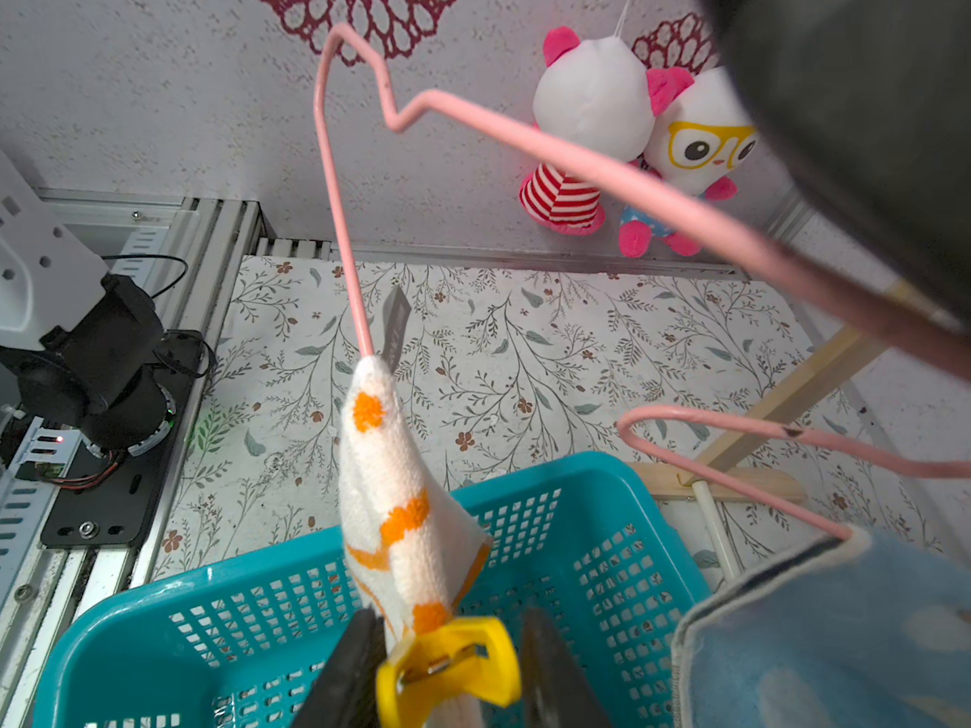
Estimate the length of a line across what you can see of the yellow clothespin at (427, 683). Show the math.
Real size ≈ 2.6 cm
Opposite edges: (377, 707), (512, 644)
Size in pixels = √((512 − 377)² + (707 − 644)²) = 149 px
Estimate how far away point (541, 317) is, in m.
0.545
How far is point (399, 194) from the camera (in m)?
0.601
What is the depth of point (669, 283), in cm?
60.7
